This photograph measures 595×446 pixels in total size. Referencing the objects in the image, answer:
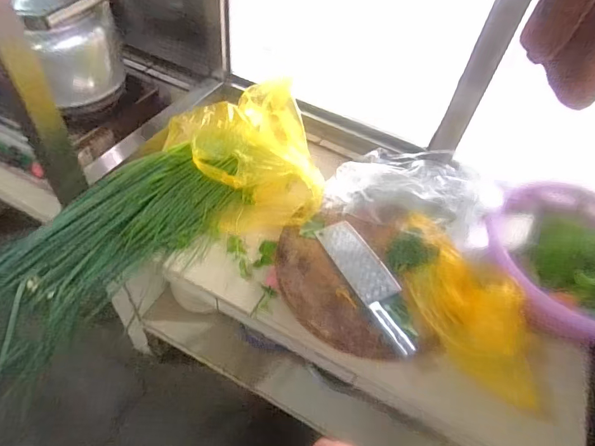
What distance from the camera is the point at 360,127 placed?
111.1cm

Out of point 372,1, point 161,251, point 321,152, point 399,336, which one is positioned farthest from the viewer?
point 321,152

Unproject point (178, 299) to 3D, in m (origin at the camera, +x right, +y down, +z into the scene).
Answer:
(-0.345, 0.221, 1.175)

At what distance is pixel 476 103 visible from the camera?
2.934 feet

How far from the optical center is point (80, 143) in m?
1.00

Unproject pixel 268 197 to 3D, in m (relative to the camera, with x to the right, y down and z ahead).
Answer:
(-0.065, -0.059, 0.916)

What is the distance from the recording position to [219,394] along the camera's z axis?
1327 mm

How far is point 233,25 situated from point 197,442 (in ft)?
4.10

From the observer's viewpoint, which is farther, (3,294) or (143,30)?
(143,30)

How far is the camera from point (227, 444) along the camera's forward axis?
1.28 m

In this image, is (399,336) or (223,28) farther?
(223,28)

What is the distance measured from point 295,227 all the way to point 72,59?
644 mm

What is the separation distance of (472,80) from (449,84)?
0.212 ft

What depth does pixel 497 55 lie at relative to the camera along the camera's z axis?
2.648 feet

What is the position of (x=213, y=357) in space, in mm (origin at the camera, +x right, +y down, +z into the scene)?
(-237, 381, 1149)

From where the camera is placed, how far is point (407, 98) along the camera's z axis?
3.378 ft

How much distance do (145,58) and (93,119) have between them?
1.089 feet

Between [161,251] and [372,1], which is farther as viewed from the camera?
[372,1]

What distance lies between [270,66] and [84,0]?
467mm

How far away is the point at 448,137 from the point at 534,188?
0.24m

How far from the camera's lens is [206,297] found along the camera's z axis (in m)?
0.83

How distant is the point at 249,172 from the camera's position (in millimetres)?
808

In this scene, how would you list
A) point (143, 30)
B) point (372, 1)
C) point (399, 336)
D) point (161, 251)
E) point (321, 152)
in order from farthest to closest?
1. point (143, 30)
2. point (321, 152)
3. point (372, 1)
4. point (161, 251)
5. point (399, 336)
